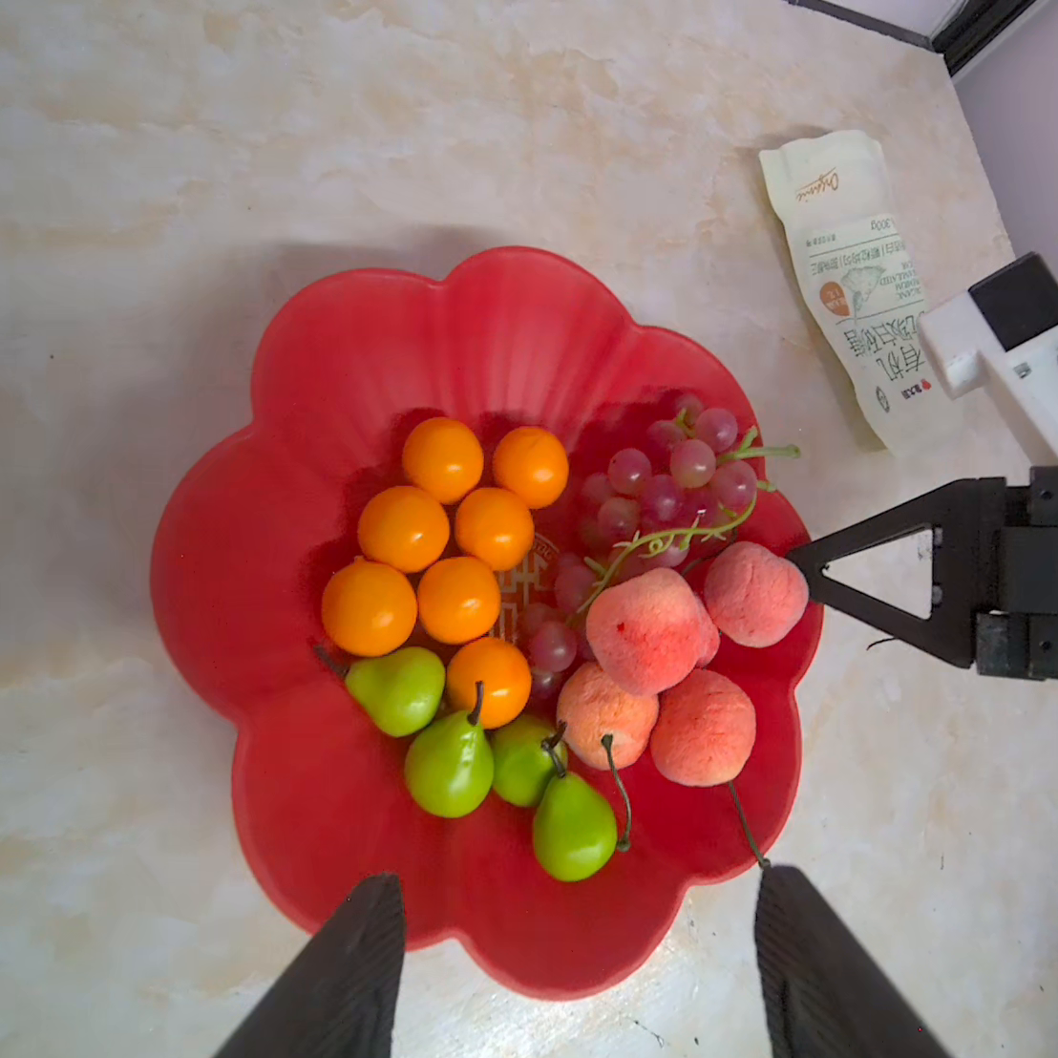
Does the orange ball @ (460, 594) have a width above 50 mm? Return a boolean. False
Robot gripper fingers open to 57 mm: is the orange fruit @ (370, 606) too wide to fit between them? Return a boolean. False
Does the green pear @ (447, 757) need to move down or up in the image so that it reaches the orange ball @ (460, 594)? Up
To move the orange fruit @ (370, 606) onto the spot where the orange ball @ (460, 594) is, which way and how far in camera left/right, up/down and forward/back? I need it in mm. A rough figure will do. 28 mm to the right, 3 mm up and 16 mm forward
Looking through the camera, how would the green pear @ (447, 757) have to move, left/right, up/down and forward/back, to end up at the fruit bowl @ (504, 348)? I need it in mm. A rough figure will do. 14 mm to the right, 145 mm up and 52 mm forward
